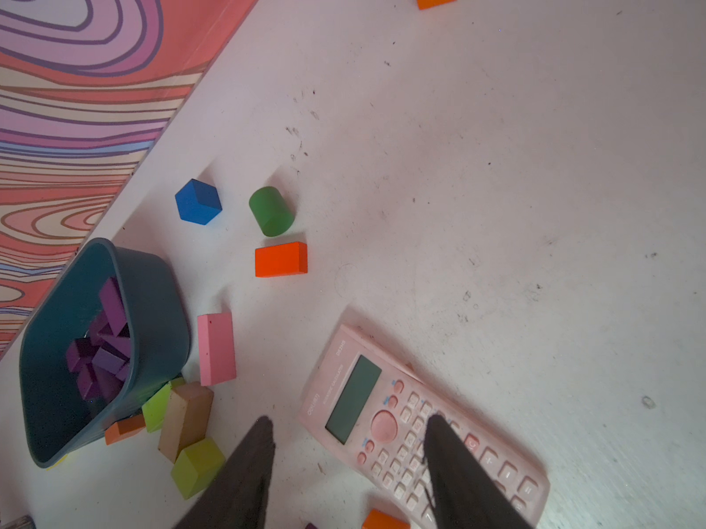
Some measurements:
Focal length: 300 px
**If a printed copy of the photo were rotated by 180 degrees once, where would the pink bar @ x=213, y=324 be, right or left?
A: right B: left**
A

**If the pink bar and the pink calculator were packed in a box in reverse order from how the photo shows them, which side would the pink bar be on, right or left?
A: right B: left**
A

